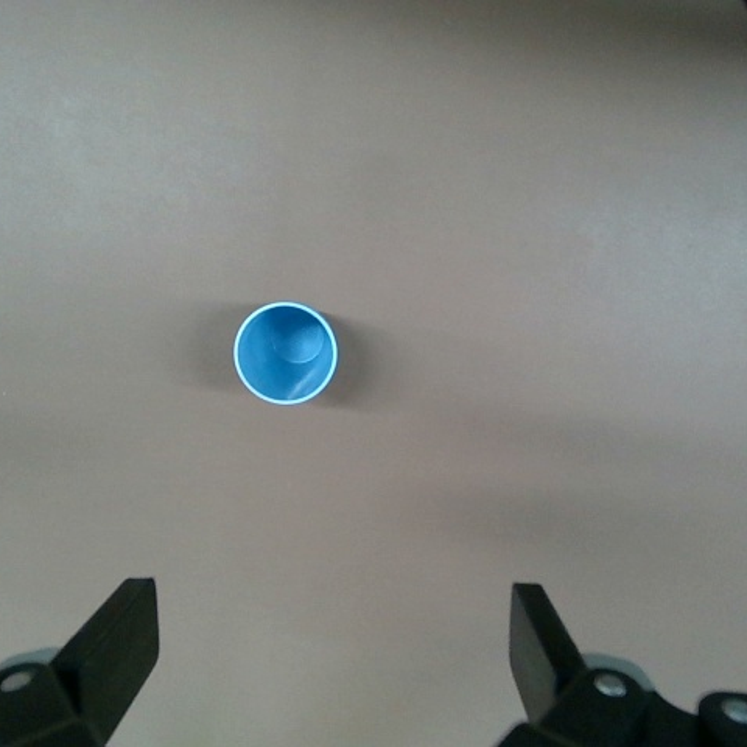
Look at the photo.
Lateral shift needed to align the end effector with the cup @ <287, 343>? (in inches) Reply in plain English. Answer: Laterally, the cup @ <287, 343> lies away from the gripper tips by 3 in to the left.
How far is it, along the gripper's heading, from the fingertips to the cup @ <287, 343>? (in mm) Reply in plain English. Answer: In the pointing direction, the distance still to close between the jaws and the cup @ <287, 343> is 405 mm.
